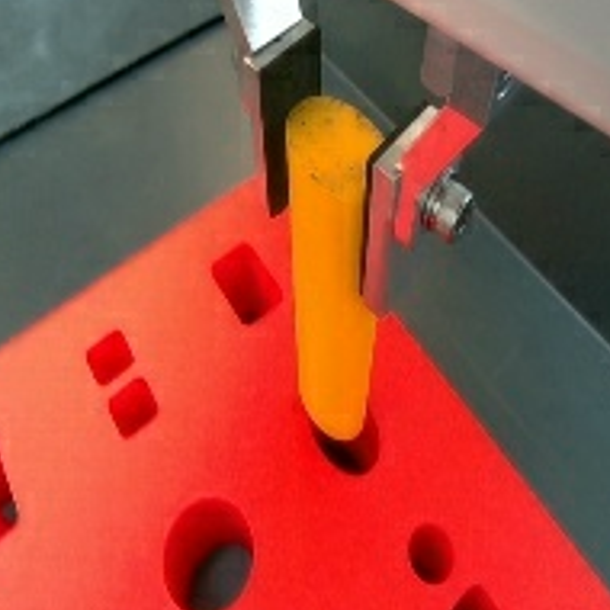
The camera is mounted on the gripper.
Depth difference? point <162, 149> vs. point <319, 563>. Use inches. 6.9 in
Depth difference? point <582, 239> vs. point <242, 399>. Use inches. 2.6 in
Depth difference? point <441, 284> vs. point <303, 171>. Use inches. 7.2 in
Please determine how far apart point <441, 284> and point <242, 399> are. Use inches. 5.9 in
